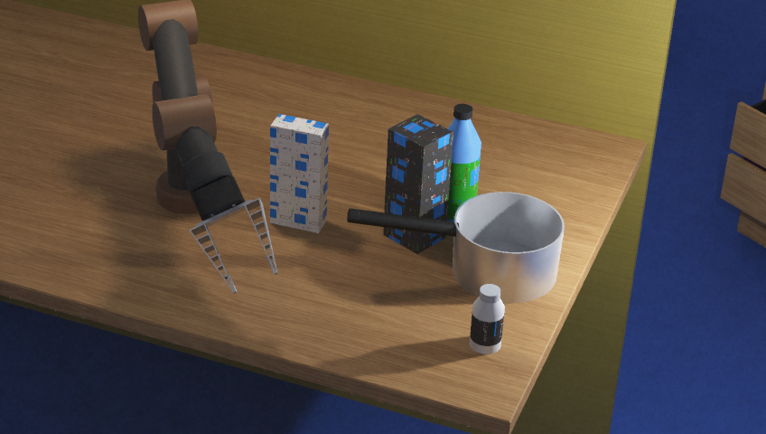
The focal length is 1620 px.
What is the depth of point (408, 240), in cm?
258.8
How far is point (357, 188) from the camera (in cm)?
274.2
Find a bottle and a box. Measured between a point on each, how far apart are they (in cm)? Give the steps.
Bottle: at (487, 320), depth: about 234.8 cm
Box: at (298, 173), depth: about 257.3 cm
Difference across the image: about 36.0 cm
Depth difference = 257.3 - 234.8 = 22.5 cm
Total distance = sqrt(difference across the image^2 + depth difference^2) = sqrt(36.0^2 + 22.5^2) = 42.5 cm
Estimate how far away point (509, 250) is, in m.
2.599
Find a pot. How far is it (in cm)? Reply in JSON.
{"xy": [497, 231], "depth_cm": 261.1}
